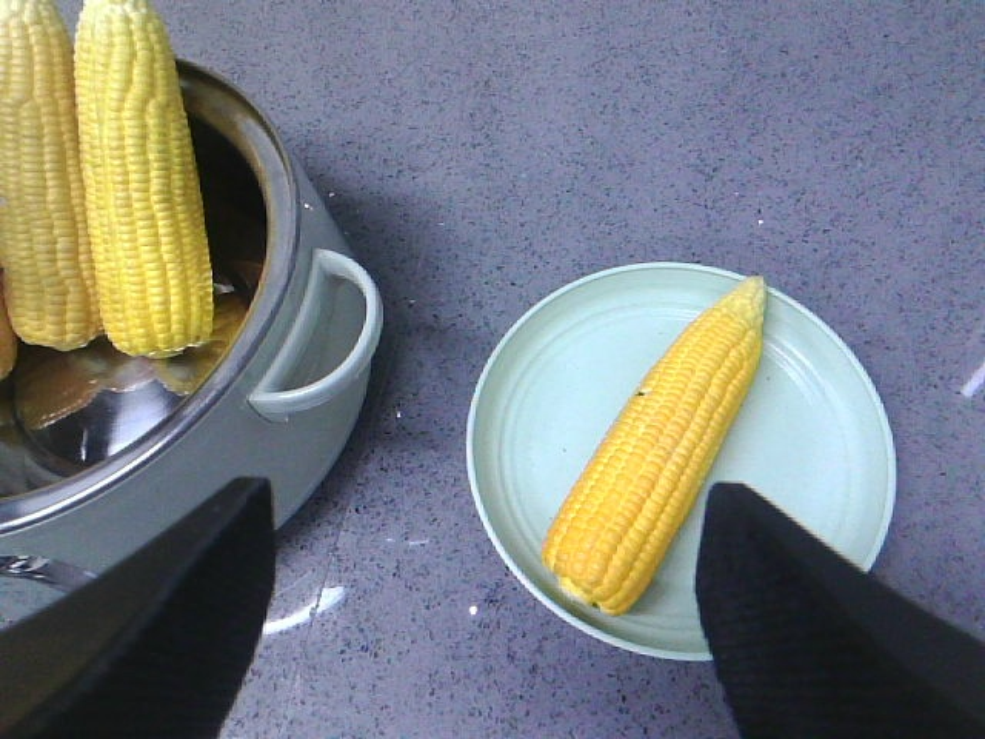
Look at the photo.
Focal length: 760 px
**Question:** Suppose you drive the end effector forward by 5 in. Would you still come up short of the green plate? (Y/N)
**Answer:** Y

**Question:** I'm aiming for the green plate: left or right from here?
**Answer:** right

